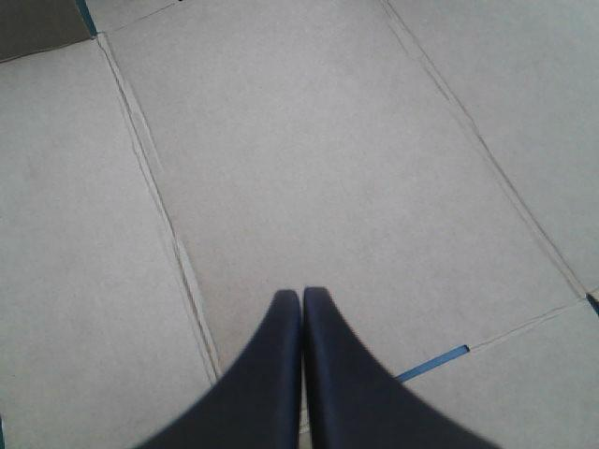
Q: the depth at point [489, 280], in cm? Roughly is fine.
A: Depth: 33cm.
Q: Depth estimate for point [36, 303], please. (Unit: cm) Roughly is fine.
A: About 35cm.
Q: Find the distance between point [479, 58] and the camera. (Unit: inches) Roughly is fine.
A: Depth: 15in.
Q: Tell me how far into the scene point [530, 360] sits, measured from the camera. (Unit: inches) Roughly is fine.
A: The camera is 12in from point [530, 360].
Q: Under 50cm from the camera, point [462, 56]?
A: Yes.
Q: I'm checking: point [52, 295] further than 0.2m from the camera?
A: Yes.
